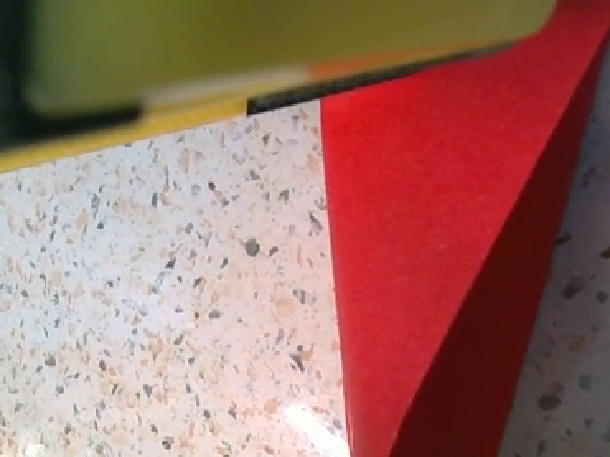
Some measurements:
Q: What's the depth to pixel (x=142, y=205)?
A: 149 mm.
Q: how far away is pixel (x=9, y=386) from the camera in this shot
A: 174 mm.
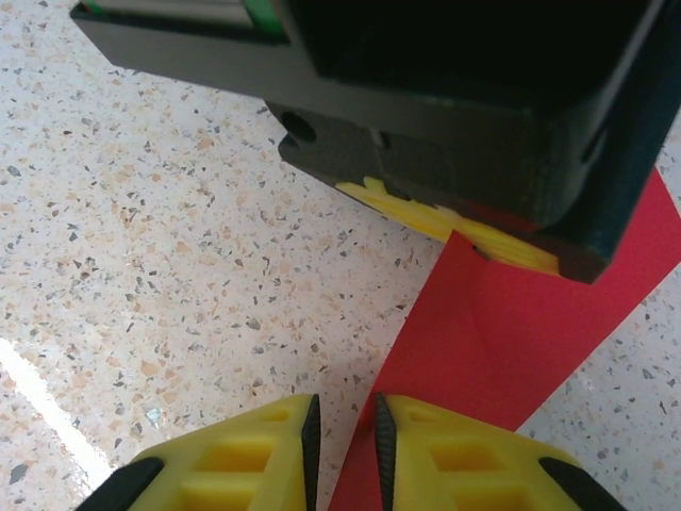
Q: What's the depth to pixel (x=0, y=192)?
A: 130 mm.
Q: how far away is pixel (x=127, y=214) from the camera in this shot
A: 134 mm.
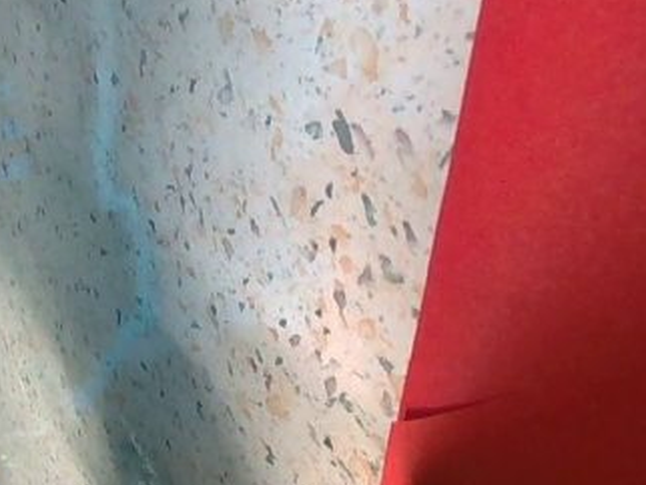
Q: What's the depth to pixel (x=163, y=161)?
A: 135 mm.
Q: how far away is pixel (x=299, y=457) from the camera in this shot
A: 121 mm.
